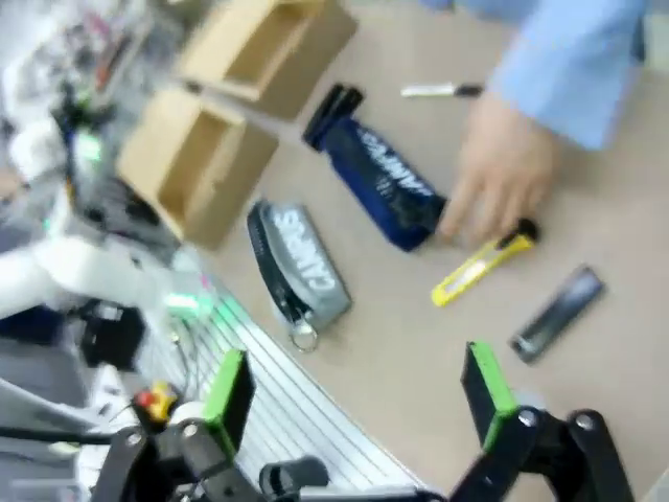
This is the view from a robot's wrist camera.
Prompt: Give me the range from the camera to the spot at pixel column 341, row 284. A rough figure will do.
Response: 51 centimetres

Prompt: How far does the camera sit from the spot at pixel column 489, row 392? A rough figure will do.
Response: 10 centimetres

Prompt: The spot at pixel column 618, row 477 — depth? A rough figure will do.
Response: 6 centimetres

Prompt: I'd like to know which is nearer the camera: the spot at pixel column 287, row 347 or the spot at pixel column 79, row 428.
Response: the spot at pixel column 287, row 347

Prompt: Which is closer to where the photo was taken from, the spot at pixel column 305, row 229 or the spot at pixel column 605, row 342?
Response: the spot at pixel column 605, row 342

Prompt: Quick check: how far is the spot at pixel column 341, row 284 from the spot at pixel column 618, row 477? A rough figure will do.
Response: 45 centimetres

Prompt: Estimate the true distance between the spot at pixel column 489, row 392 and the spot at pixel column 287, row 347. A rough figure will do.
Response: 47 centimetres

